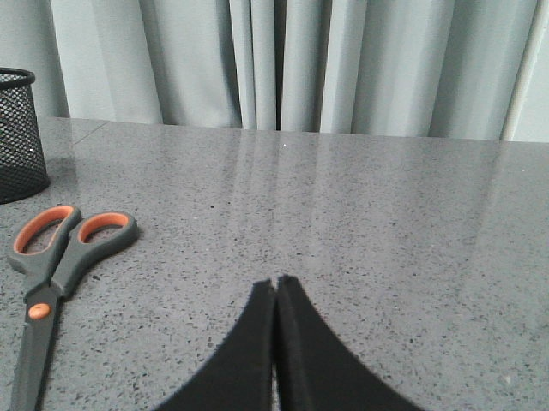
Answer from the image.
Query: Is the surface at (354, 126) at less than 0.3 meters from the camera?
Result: no
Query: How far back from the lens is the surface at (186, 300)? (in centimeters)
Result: 25 centimeters from the camera.
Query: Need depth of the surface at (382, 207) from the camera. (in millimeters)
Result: It's 382 millimeters away.
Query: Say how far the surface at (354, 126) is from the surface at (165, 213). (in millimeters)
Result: ~383 millimeters
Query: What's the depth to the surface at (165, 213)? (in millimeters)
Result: Roughly 351 millimeters.
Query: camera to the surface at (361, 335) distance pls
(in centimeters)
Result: Depth: 23 centimeters.
